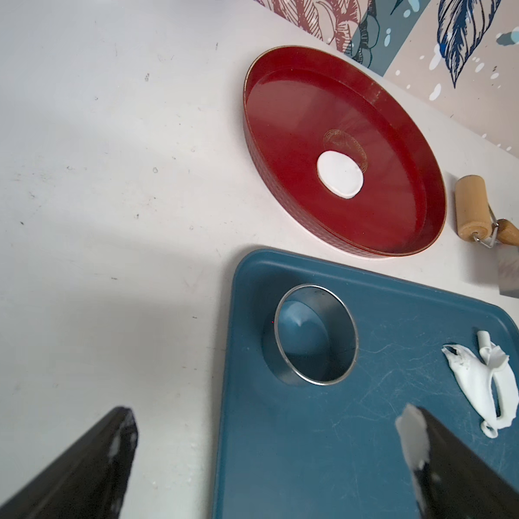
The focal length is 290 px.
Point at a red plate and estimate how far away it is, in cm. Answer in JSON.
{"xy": [316, 107], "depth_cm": 40.1}
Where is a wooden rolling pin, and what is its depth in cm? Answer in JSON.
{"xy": [474, 224], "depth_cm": 40.0}
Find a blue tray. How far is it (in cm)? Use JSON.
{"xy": [310, 458], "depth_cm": 21.4}
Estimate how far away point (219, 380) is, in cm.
21.5
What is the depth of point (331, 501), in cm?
20.8
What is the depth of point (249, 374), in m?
0.220
